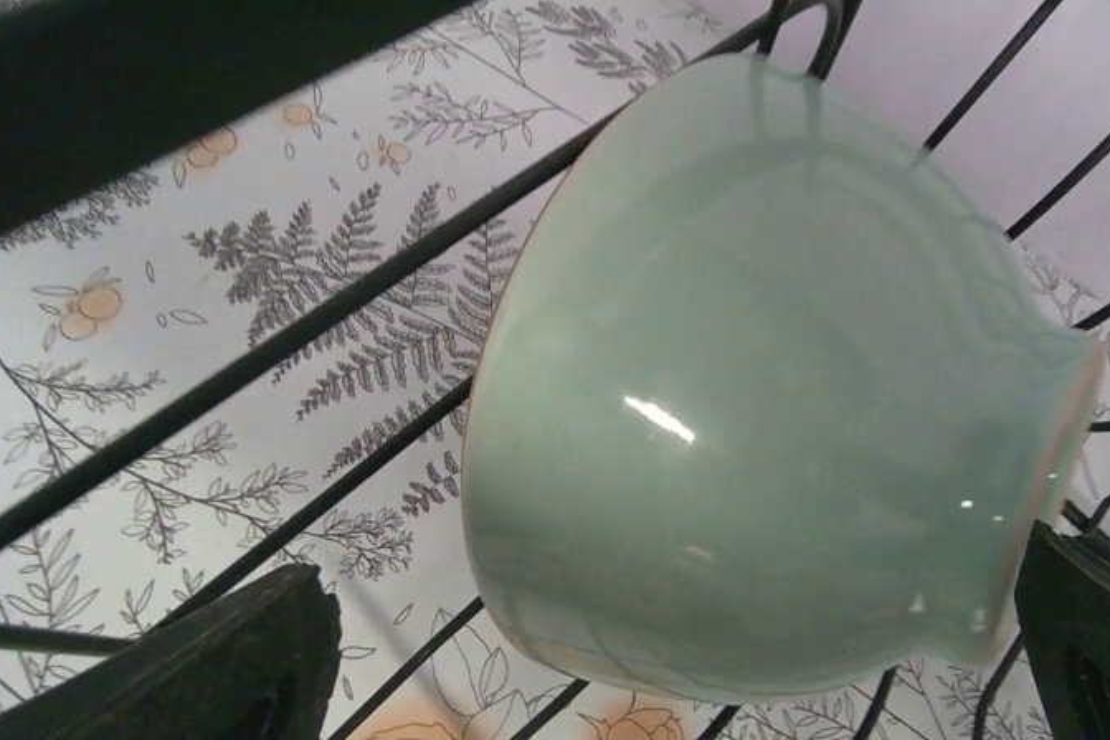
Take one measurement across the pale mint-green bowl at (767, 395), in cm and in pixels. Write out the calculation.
Actual span ≈ 7.4 cm
Edge pixels: (503, 299), (1035, 519)
Apparent span = sqrt((1035 - 503)^2 + (519 - 299)^2) = 576 px
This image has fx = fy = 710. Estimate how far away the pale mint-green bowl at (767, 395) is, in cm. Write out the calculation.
Distance = focal length * actual span / apparent span = 710 * 7.4 / 576 = 9.1 cm
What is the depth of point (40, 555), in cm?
16.3
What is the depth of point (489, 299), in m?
0.212
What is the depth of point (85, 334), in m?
0.184
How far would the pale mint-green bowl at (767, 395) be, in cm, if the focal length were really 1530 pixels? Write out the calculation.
Distance = focal length * actual span / apparent span = 1530 * 7.4 / 576 = 19.7 cm
